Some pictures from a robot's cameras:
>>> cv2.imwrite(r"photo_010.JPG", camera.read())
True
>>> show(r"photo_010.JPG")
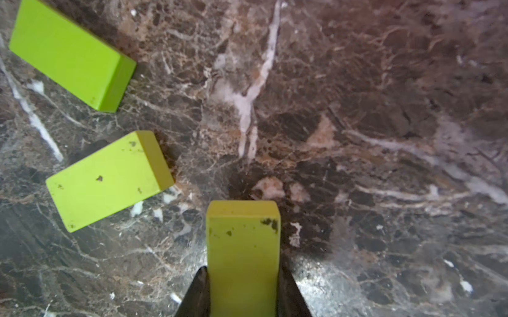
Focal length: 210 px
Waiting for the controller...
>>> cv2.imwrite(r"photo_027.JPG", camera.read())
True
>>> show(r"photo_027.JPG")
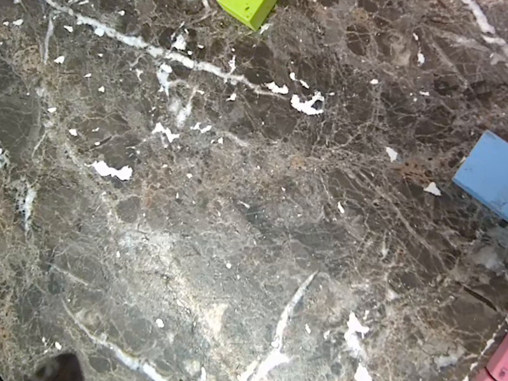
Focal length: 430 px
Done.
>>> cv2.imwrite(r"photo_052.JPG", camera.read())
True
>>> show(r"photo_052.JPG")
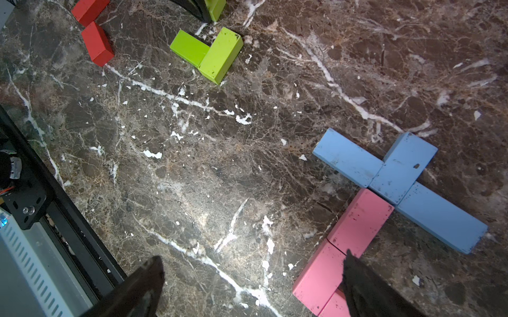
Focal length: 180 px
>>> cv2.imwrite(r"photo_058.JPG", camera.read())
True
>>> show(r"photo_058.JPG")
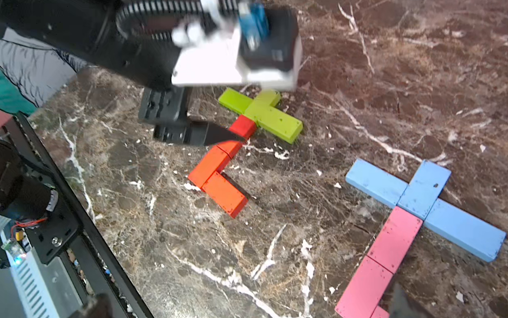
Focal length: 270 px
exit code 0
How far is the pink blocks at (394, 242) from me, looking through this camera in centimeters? 28.7
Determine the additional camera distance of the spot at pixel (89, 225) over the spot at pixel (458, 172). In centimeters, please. 11.1
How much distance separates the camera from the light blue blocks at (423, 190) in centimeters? 30.1
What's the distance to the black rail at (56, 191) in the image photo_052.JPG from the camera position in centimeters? 28.5
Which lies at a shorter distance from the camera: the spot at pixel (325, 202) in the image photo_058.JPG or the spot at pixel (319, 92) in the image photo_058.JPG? spot at pixel (325, 202) in the image photo_058.JPG
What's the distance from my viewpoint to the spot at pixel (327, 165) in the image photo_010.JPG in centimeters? 10.3
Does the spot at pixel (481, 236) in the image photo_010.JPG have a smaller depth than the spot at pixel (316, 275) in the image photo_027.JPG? yes
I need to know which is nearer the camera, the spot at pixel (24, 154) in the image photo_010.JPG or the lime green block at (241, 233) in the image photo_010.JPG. lime green block at (241, 233) in the image photo_010.JPG
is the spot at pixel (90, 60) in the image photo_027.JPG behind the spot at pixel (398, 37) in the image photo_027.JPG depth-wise yes
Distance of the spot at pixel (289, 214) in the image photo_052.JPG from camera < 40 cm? yes
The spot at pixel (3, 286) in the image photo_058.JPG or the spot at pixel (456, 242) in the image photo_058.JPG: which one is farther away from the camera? spot at pixel (3, 286) in the image photo_058.JPG
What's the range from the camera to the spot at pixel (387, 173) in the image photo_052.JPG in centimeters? 16.9
